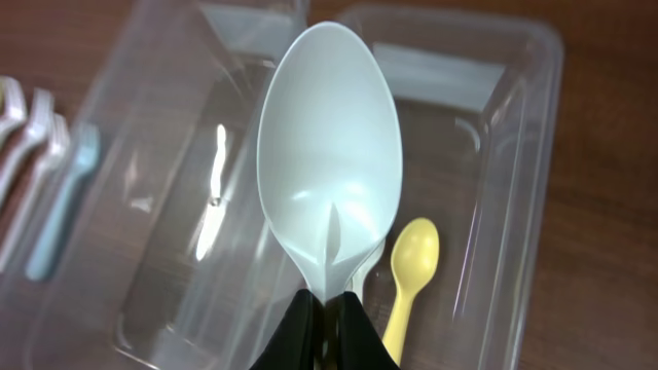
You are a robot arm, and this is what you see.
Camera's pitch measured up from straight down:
18 degrees
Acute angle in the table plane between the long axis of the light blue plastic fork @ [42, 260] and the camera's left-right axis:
79 degrees
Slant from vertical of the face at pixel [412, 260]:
85 degrees
